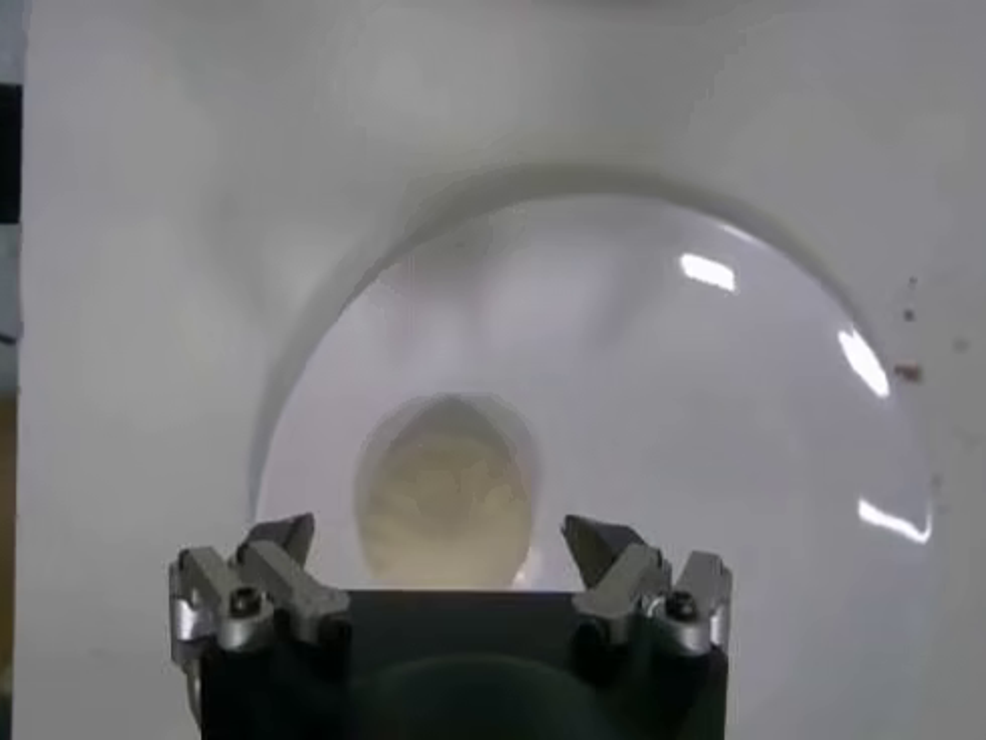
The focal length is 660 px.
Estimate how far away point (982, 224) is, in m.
0.326
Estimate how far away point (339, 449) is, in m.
0.306
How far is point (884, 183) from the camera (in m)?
0.324
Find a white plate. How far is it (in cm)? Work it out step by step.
Location: (681, 368)
Opposite edges: (332, 328), (932, 556)
Span in pixels = √((932 - 332)² + (556 - 328)²) = 642 px
Physical span ≈ 29.4 cm
Depth = focal length × physical span / span in pixels = 660 × 29.4 / 642 = 30.2 cm
